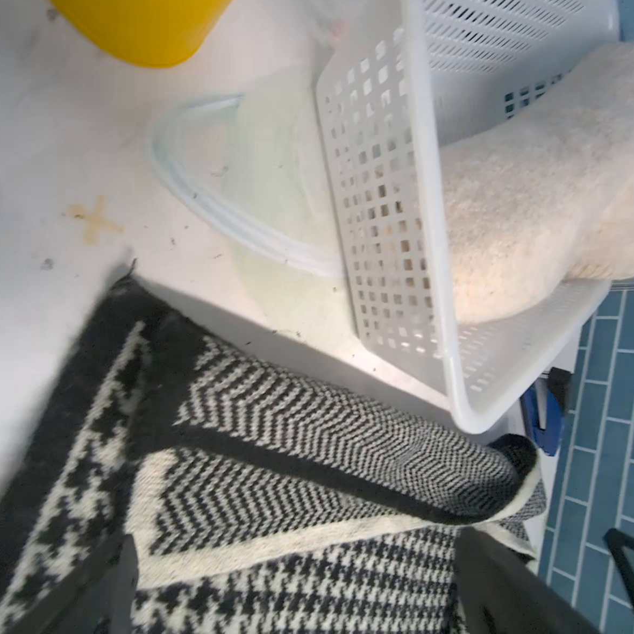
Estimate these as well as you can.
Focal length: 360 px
how far to the white perforated basket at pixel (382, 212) from the fingertips 6.8 in
how far to the cream rolled cloth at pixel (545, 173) from the fingertips 11.3 in
how far to the scarf from the fingertips 6.8 in
